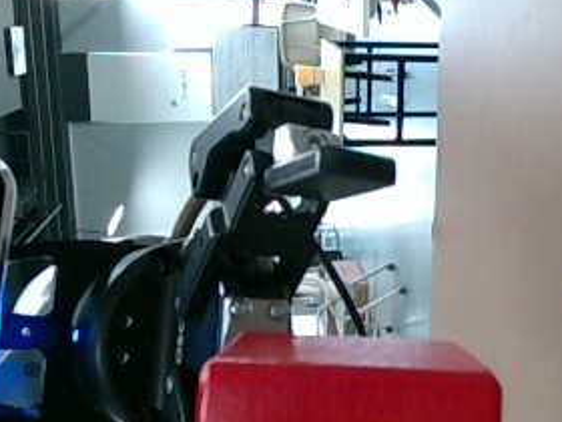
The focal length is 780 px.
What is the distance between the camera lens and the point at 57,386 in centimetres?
28.9

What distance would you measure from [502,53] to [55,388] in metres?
0.937

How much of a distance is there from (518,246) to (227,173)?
2.636 ft

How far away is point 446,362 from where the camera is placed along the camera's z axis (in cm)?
13.2

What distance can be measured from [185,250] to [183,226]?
38 mm

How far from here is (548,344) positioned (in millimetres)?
940

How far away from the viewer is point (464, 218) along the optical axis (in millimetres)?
1305

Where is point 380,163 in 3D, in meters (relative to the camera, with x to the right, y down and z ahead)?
(0.033, -0.016, 0.256)

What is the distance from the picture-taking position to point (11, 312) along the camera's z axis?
0.292 meters

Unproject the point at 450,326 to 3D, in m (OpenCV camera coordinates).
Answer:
(0.313, 0.213, 1.409)

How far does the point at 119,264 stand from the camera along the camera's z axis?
29.7 cm

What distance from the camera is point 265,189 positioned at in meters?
0.273

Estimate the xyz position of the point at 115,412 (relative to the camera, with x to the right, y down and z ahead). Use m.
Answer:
(-0.056, 0.070, 0.281)

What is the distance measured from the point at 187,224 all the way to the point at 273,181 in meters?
0.078

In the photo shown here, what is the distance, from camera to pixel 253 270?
0.935ft

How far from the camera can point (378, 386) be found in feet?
0.409
